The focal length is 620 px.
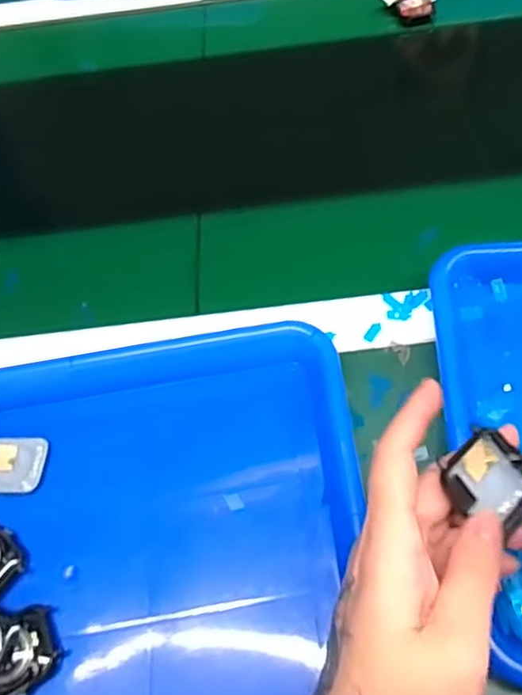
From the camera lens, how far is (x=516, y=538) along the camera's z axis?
0.922ft

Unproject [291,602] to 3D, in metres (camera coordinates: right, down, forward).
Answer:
(0.017, 0.136, 0.353)

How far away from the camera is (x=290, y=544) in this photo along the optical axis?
366mm

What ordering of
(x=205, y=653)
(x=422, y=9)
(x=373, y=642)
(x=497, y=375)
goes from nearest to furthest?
1. (x=373, y=642)
2. (x=205, y=653)
3. (x=497, y=375)
4. (x=422, y=9)

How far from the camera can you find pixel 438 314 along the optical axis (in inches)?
15.24

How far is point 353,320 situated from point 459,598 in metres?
0.214

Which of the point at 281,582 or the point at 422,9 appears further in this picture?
the point at 422,9

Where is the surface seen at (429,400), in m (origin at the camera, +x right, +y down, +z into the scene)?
(0.077, 0.023, 0.281)

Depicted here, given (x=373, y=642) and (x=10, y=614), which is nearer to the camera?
(x=373, y=642)

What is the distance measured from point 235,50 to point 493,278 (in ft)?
1.210

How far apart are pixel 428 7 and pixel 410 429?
480mm

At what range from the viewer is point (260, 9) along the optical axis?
61.7cm

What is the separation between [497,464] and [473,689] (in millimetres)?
93

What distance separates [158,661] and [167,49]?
1.734 ft

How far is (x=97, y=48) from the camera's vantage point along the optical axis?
618 mm

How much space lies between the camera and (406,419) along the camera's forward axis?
27.5 cm

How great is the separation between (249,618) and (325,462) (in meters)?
0.090

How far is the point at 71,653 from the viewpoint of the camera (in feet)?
1.164

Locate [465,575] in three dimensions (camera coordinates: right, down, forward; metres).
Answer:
(0.081, 0.089, 0.250)

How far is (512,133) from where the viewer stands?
63.39 inches

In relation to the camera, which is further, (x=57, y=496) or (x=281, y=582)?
(x=57, y=496)

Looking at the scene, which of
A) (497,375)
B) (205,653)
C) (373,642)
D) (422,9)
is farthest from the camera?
(422,9)

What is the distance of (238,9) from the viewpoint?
61.6cm
